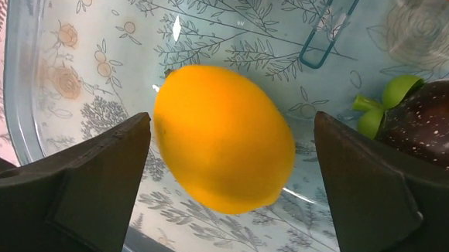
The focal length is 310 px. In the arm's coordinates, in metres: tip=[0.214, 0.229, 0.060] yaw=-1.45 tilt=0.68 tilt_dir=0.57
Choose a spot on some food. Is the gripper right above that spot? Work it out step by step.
Food: at (227, 145)
Spot straight below the gripper: (232, 120)
Offset right in the picture: about 0.002 m
Offset up in the picture: about -0.006 m
Picture right, in the arm's axes = (cos(yaw), sin(yaw)) = (cos(-1.45), sin(-1.45)) = (0.121, -0.993)
Picture up, in the arm's axes = (-sin(yaw), cos(yaw)) = (0.993, 0.121)
Move = offset right * picture right + offset up * picture up = 0.002 * (0.121, -0.993) + (-0.006) * (0.993, 0.121) = (-0.006, -0.003) m
Target = tip + move = (0.214, 0.229) + (-0.006, -0.003) = (0.208, 0.226) m
Length of the move = sqrt((-0.006)^2 + (-0.003)^2) = 0.007 m
Lined up (within 0.02 m)? 0.007 < 0.02, so yes
